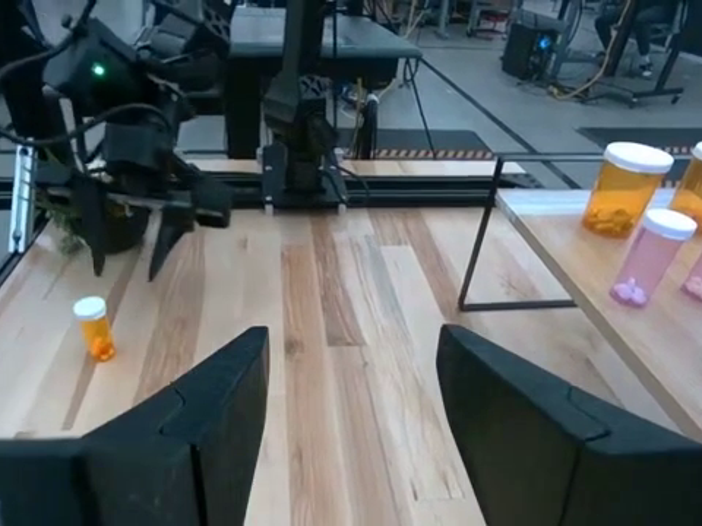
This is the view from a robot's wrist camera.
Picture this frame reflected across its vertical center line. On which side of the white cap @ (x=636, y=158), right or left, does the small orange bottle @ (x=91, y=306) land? right
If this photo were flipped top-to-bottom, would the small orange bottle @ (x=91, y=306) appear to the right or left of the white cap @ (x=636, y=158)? left
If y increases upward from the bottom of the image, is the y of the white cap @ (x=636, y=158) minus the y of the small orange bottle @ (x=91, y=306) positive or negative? positive
